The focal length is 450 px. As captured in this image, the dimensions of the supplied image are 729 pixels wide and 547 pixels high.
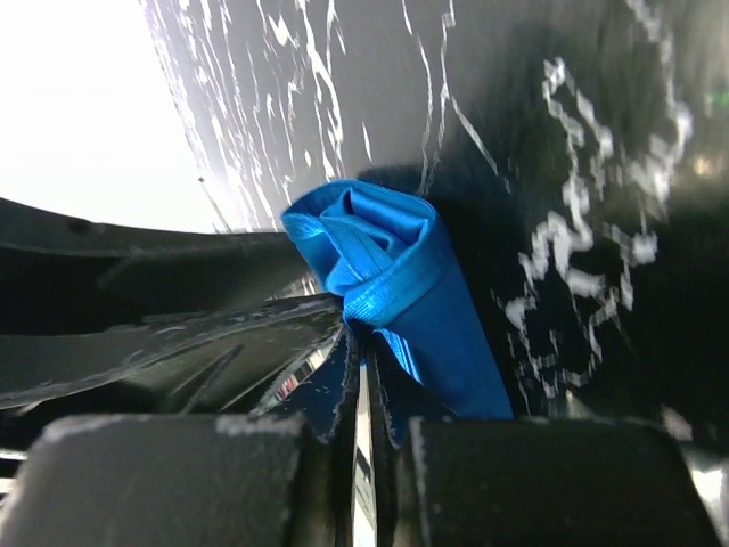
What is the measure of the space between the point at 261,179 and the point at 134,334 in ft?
0.57

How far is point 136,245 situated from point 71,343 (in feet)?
0.12

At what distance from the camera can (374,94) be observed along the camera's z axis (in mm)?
119

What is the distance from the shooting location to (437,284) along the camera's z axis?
10.7 cm

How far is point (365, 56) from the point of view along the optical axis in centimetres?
11.5

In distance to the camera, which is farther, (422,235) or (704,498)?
(422,235)

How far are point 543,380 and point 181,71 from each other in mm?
407

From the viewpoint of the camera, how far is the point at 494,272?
103mm

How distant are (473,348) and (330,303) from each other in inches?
1.85

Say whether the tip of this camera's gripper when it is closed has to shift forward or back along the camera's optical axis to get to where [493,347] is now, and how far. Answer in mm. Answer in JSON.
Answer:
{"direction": "back", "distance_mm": 32}

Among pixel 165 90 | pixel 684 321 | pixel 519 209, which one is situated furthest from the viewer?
pixel 165 90

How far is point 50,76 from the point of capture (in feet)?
1.64

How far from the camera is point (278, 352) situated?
146 millimetres

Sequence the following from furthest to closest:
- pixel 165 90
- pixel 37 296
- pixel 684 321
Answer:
pixel 165 90
pixel 37 296
pixel 684 321

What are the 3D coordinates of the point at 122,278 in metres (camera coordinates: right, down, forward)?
(-0.080, 0.000, 0.143)

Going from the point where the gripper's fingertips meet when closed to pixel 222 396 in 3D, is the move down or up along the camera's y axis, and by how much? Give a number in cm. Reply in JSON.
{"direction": "down", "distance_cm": 2.1}

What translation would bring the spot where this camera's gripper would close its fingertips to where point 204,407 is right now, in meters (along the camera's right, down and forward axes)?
(-0.054, 0.024, 0.002)

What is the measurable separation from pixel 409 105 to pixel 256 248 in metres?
0.07

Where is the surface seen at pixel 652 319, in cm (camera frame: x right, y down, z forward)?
(4.5, 0.7, 7.1)

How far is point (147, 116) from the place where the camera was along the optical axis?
1.903 ft

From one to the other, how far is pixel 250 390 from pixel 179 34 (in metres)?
0.30

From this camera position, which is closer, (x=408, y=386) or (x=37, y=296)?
(x=408, y=386)

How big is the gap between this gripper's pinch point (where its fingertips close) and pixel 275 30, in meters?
0.12

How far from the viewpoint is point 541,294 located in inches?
3.63

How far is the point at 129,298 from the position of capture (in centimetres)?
15.0

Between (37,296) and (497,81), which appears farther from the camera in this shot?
(37,296)

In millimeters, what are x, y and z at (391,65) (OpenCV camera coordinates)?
(5, -51, 106)
